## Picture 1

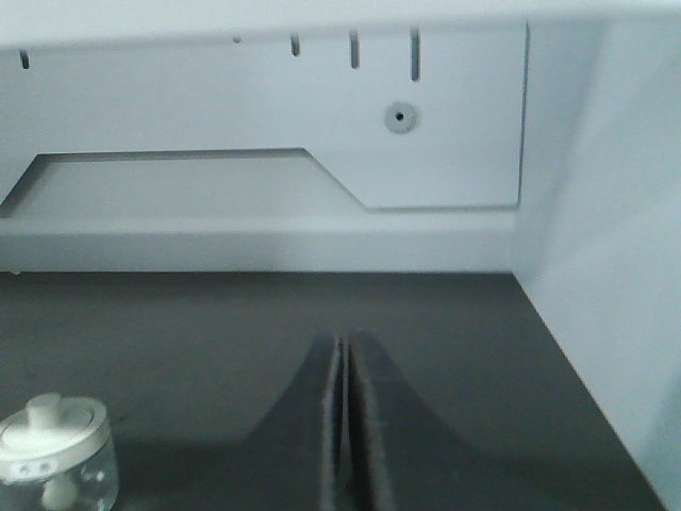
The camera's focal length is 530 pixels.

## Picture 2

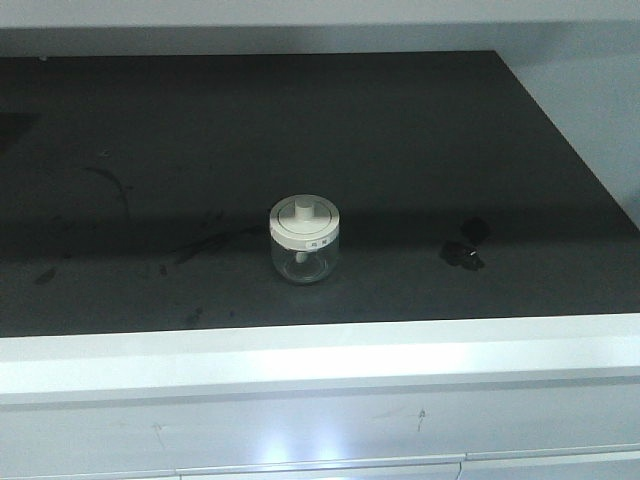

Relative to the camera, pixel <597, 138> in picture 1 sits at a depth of 54.9 centimetres.
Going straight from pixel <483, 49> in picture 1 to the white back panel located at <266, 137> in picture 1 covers 38.9 centimetres.
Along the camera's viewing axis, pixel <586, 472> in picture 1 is 43.7 centimetres out.
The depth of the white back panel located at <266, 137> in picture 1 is 93.1 centimetres.
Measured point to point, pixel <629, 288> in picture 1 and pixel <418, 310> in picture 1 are 35.9 centimetres apart.
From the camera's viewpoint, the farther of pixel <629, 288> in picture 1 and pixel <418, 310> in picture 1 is pixel <418, 310> in picture 1.
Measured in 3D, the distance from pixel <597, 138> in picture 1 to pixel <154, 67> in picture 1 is 72.2 centimetres.
